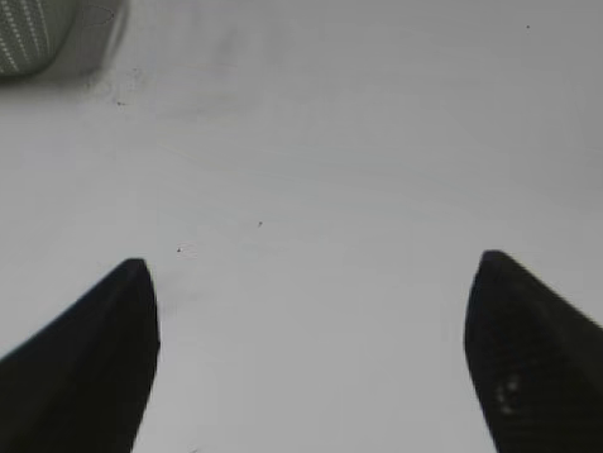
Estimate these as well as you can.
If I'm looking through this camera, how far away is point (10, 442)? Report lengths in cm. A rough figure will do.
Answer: approx. 7 cm
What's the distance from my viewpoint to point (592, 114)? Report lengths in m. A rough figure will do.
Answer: approx. 0.44 m
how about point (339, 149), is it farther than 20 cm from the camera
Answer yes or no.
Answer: yes
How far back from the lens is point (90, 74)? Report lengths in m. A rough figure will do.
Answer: approx. 0.50 m
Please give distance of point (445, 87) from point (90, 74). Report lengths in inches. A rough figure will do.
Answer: approx. 11 in
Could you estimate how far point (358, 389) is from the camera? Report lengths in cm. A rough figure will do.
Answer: approx. 34 cm
